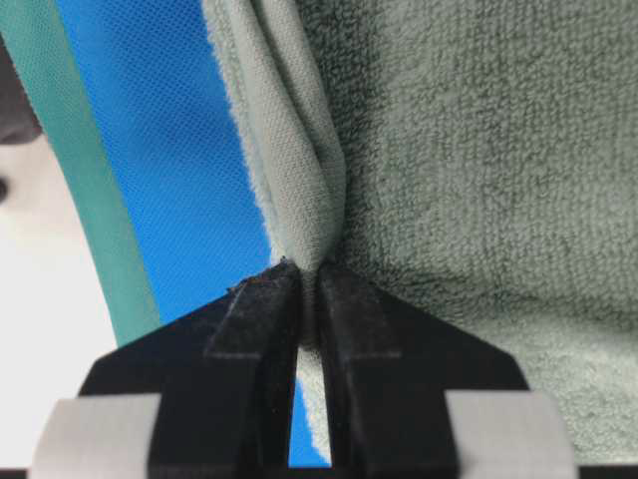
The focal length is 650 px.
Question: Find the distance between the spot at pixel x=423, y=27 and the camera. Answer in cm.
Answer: The camera is 13.6 cm from the spot at pixel x=423, y=27.

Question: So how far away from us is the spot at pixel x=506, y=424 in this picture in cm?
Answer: 7.8 cm.

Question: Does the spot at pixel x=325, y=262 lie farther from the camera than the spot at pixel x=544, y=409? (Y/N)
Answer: Y

